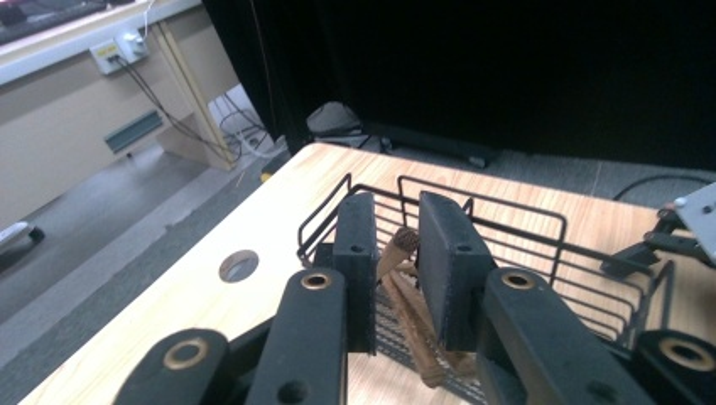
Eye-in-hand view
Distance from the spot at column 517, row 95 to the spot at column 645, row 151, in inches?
16.4 inches
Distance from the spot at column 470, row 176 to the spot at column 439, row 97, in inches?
37.1 inches
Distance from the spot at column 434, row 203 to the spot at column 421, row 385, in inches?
9.8 inches
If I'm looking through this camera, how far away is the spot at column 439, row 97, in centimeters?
133.9 centimeters
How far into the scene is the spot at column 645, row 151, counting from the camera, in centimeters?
111.0 centimeters
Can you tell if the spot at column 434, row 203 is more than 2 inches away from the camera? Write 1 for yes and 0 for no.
1
